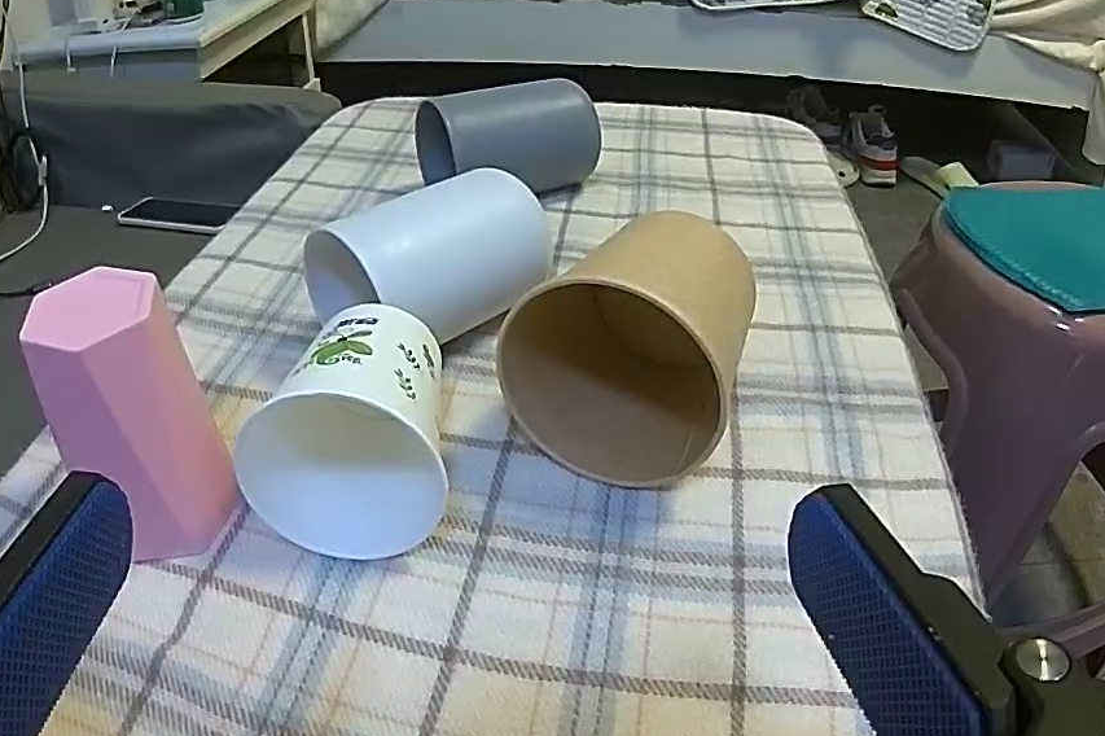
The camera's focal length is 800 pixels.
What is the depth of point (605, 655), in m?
0.229
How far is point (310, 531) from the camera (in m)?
0.267
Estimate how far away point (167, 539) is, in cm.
26.4
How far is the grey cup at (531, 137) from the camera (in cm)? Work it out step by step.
Real span ~ 11.7 cm
Edges: (419, 152), (600, 129)
Span in the image = sqrt((600 - 419)**2 + (152 - 129)**2) = 182 px
Distance = focal length * real span / span in the image = 800 * 11.7 / 182 = 51.4 cm
